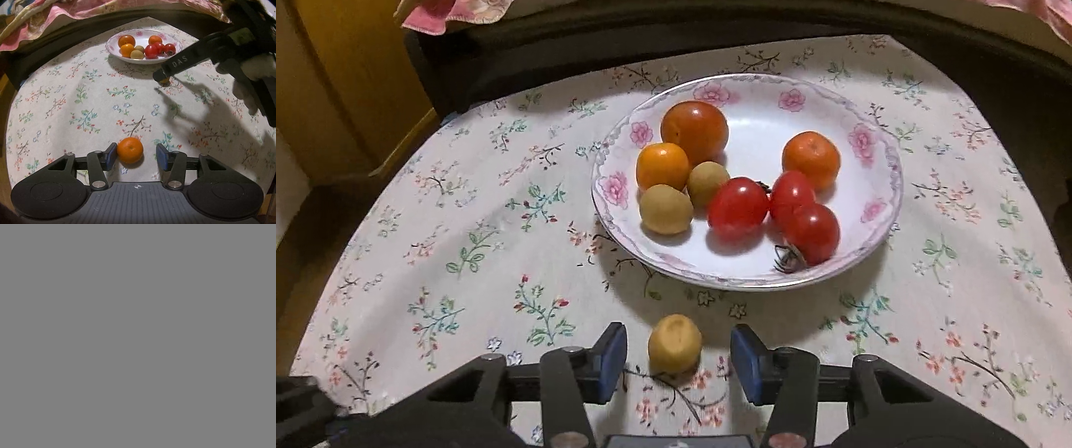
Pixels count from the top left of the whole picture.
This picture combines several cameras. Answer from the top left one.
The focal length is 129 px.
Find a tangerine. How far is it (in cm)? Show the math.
Location: (130, 150)
Edge pixels: (127, 137), (133, 163)
Apparent size = sqrt((133 - 127)**2 + (163 - 137)**2) = 27 px
True size ~ 3.1 cm
Distance from the camera = focal length * true size / apparent size = 129 * 3.1 / 27 = 14.8 cm
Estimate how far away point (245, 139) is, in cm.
17.0
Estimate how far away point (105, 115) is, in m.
0.20
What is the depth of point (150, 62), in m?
0.24
